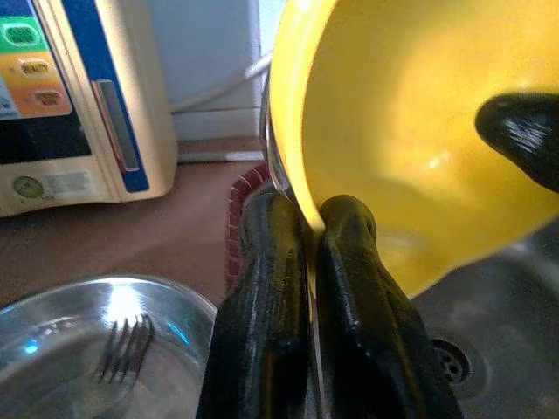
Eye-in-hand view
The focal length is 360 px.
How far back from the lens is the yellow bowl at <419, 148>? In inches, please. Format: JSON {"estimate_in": 5.6}
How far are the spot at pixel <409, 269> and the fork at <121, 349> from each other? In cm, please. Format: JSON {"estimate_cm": 16.3}
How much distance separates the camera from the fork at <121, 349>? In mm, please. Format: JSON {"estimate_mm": 198}
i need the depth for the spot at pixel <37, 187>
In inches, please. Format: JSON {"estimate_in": 10.5}
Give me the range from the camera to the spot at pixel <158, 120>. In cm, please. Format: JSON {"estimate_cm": 28.7}
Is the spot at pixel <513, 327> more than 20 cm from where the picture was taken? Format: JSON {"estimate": true}
